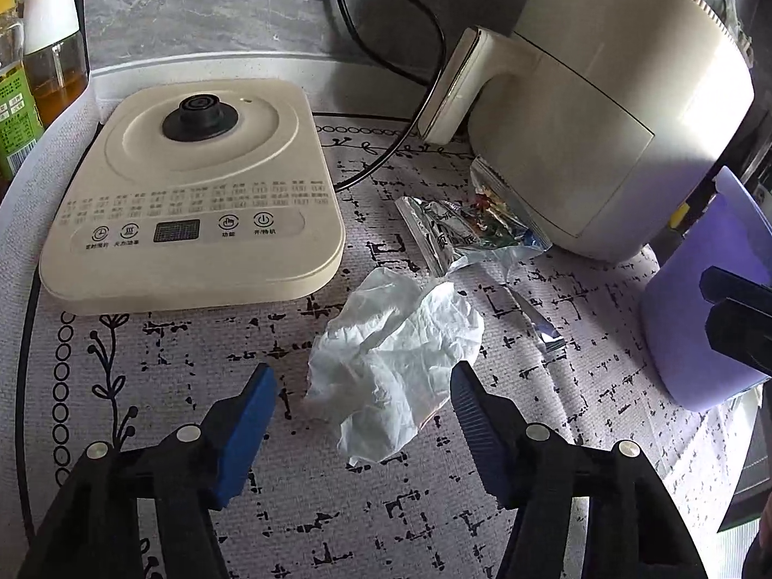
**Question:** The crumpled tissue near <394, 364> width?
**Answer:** about 6.6 centimeters

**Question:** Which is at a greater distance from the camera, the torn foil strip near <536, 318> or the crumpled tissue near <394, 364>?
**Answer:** the torn foil strip

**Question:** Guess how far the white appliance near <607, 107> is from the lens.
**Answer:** about 15.2 centimeters

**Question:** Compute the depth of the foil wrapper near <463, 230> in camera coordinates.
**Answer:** about 19.7 centimeters

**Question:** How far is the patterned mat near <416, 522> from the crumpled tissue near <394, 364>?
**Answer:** about 7.6 centimeters

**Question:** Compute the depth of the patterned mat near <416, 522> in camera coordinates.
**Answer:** about 12.0 centimeters

